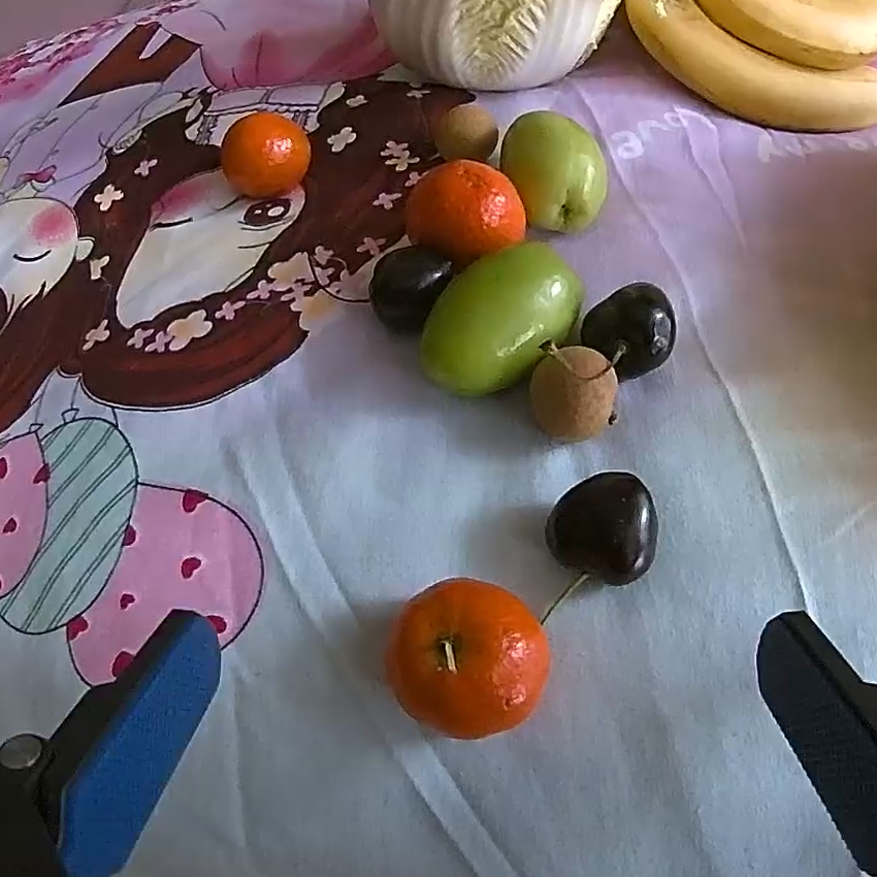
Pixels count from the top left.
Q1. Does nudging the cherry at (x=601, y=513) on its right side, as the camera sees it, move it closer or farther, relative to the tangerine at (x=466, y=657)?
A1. closer

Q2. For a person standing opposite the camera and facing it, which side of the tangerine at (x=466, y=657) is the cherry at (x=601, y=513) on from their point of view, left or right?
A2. left

